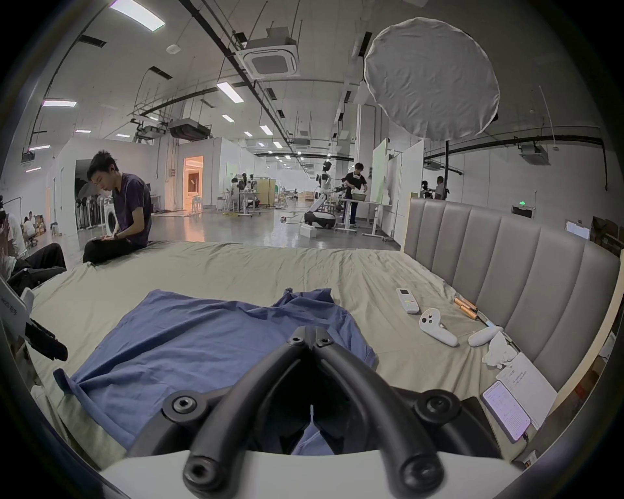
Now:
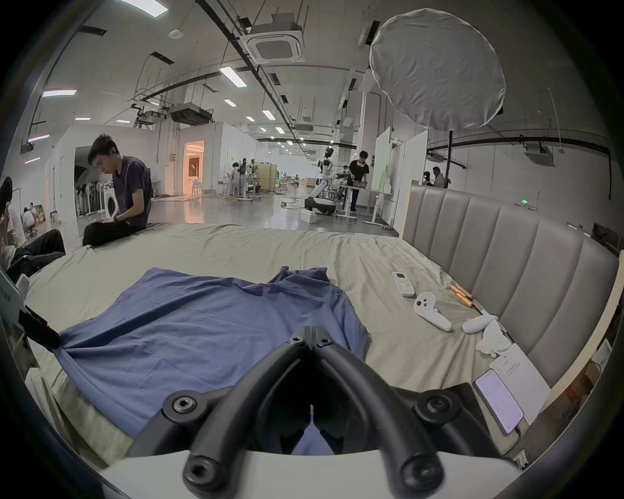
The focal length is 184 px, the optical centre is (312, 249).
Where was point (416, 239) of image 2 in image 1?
[417, 252]
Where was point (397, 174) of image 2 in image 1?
[395, 185]
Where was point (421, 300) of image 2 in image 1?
[426, 317]
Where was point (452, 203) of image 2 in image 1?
[452, 216]
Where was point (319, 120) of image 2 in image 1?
[316, 133]
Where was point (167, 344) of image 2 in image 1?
[173, 371]
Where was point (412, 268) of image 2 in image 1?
[416, 283]
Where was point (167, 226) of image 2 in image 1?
[168, 245]
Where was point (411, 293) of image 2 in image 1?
[415, 309]
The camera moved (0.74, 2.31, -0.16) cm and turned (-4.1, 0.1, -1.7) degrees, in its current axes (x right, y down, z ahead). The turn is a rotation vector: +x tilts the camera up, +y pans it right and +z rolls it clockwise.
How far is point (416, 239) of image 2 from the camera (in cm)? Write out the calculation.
In image 1: (417, 252)
Lens distortion: too large to triangulate
Estimated depth ≈ 88.5 cm
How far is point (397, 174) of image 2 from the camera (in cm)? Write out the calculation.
In image 1: (395, 185)
Lens distortion: too large to triangulate
Estimated depth ≈ 317.4 cm
